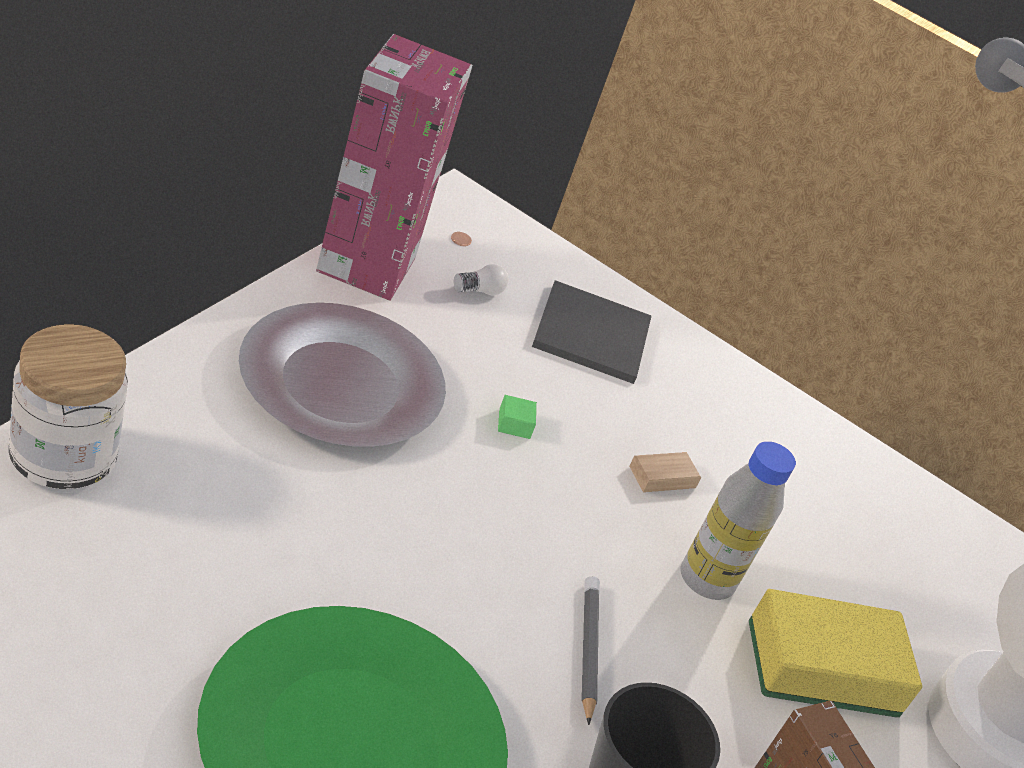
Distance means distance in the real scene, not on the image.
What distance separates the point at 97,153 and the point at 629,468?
5.640 ft

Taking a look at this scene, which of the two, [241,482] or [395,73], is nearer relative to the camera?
[241,482]

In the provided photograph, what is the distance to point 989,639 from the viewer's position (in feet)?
3.715

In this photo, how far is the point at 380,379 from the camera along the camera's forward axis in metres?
1.152

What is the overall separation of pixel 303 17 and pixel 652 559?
7.598ft

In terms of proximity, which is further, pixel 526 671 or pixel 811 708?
pixel 526 671

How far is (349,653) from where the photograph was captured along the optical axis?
94.4 centimetres

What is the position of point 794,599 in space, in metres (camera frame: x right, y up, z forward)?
(0.203, -0.155, 1.050)

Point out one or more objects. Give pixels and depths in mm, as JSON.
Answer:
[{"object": "bottle", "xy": [738, 523], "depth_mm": 1031}, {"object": "block", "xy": [665, 472], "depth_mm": 1149}]

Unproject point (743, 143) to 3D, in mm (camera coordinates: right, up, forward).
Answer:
(253, 263, 1595)

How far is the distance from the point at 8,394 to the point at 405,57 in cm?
119.9

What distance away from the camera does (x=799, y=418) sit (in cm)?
127.2

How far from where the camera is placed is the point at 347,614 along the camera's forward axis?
95.7 centimetres

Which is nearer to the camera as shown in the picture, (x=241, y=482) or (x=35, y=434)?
(x=35, y=434)

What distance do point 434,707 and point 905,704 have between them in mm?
344

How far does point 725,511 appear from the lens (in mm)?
1035

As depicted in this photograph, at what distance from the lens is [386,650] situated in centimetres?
95.0

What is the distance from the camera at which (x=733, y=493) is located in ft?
3.371
